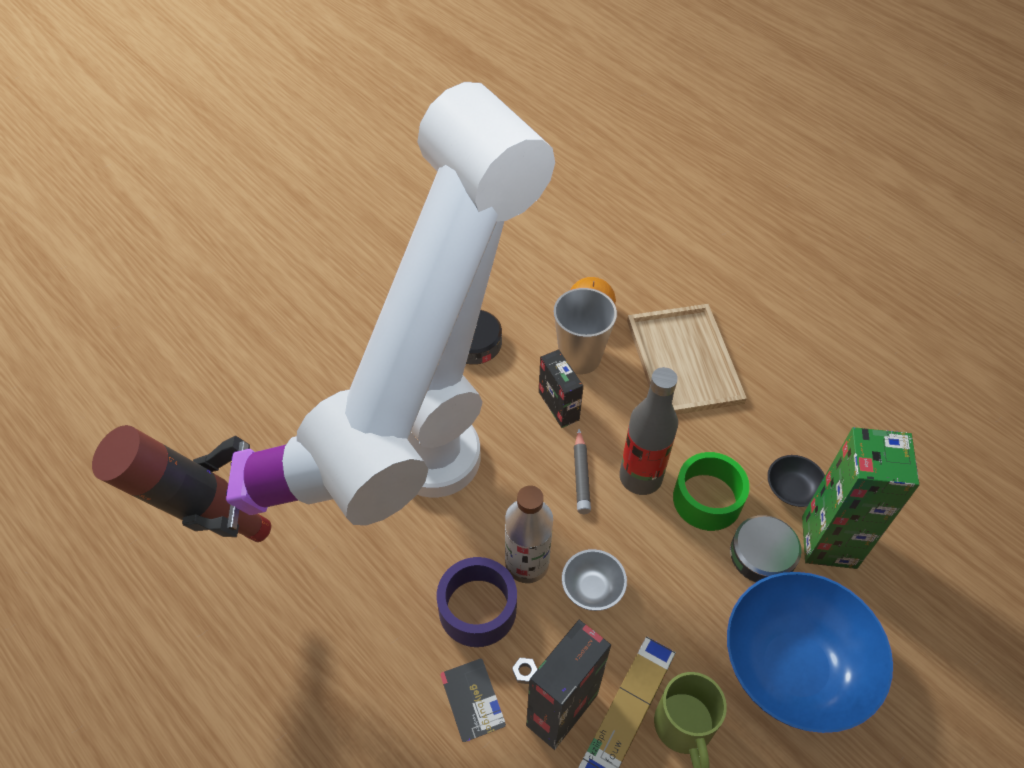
Say the depth of the bowl at [594, 580]. [feet]
Answer:
3.9 ft
camera to the bottle at [650, 436] distance pls
[feet]
Answer:
3.8 ft
Which one is less deep in the scene, point [690, 37] or point [708, 430]?
Answer:
Point [708, 430]
